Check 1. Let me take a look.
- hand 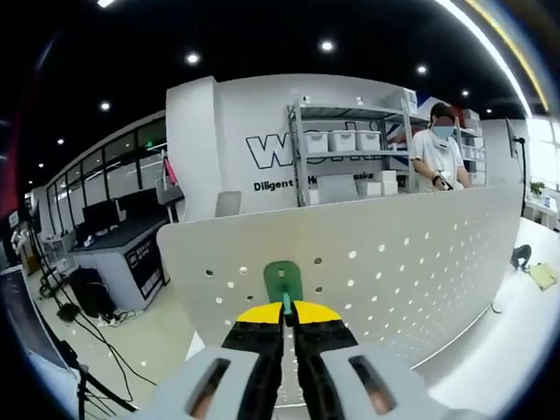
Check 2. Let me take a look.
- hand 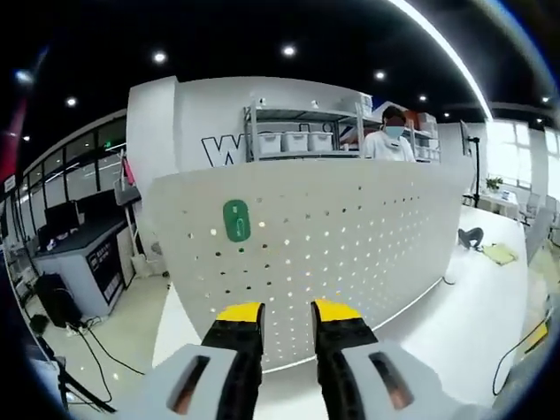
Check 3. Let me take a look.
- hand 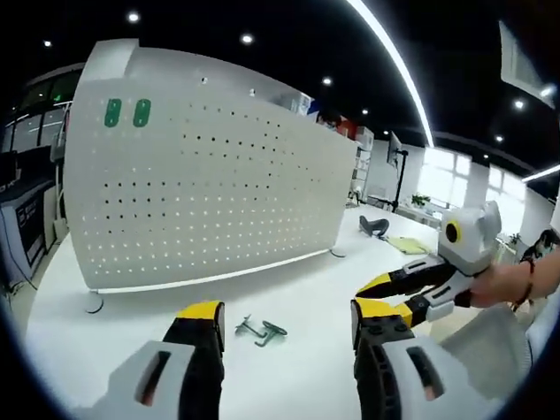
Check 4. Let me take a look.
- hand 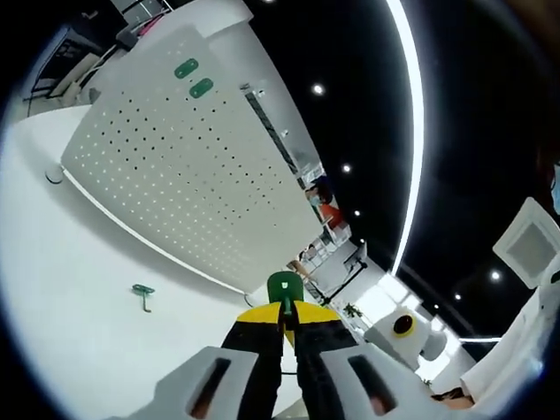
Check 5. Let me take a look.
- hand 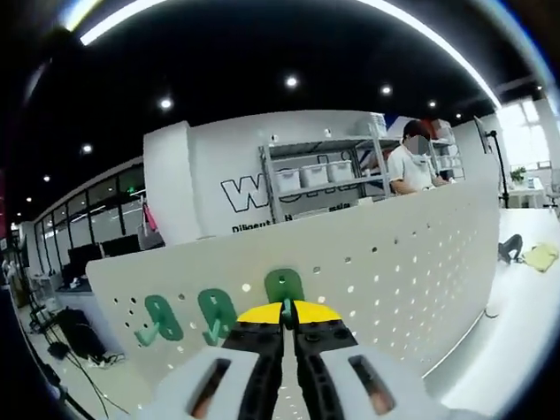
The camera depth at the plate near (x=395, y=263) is 13.9 centimeters.
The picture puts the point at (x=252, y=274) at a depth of 12.1 centimeters.
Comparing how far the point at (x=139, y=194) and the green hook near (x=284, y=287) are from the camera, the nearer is the green hook near (x=284, y=287).
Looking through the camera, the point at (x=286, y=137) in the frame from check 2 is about 205.8 centimeters away.
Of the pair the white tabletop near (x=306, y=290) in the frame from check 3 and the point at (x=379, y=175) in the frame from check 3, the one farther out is the point at (x=379, y=175) in the frame from check 3.
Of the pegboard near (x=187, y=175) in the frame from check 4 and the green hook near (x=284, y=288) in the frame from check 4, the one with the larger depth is the pegboard.
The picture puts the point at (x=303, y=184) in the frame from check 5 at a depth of 211.5 centimeters.
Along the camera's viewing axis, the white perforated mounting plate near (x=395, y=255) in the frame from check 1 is 12.7 centimeters out.
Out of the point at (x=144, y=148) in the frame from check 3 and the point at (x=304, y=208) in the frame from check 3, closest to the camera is the point at (x=144, y=148) in the frame from check 3.
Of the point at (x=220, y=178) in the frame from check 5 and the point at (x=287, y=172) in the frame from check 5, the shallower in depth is the point at (x=287, y=172) in the frame from check 5.
